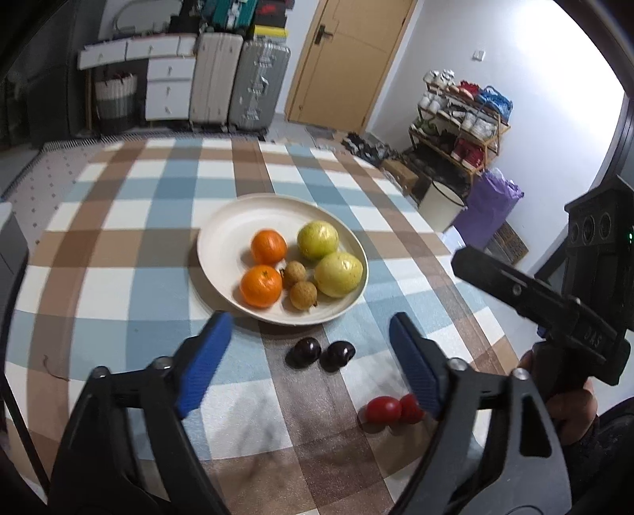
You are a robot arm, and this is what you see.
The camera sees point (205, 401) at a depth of 7.2 in.
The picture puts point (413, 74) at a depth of 83.3 in.
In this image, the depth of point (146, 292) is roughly 9.4 in.
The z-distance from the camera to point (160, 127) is 70.1 in.
